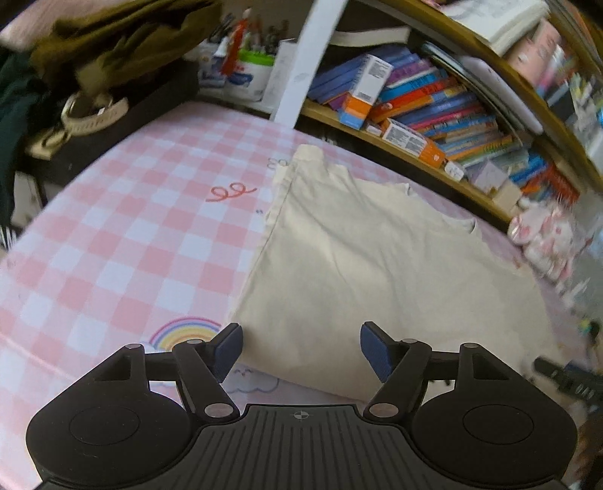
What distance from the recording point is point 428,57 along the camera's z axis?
41.9 centimetres

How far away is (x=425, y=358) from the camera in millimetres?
86

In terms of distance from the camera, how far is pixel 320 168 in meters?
0.36

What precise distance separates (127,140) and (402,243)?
388mm

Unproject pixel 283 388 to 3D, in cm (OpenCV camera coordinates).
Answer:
(-1.3, 8.7, 17.6)

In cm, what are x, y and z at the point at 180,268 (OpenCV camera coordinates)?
(-9.7, 0.7, 20.9)

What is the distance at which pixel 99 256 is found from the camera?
18.4 centimetres

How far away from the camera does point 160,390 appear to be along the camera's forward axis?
0.14 meters

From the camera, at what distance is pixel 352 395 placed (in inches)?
7.13

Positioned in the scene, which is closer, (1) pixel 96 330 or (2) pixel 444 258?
(1) pixel 96 330

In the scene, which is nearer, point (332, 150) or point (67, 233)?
point (67, 233)

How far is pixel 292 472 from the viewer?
42mm

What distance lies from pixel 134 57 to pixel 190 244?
25.9 cm

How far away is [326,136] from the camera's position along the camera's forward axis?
0.54 meters

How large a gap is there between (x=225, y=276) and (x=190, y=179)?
5.35 inches

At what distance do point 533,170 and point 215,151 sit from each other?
2.488ft

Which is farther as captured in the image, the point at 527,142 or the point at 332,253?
the point at 527,142

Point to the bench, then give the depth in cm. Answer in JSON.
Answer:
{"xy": [113, 245], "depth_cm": 19.6}
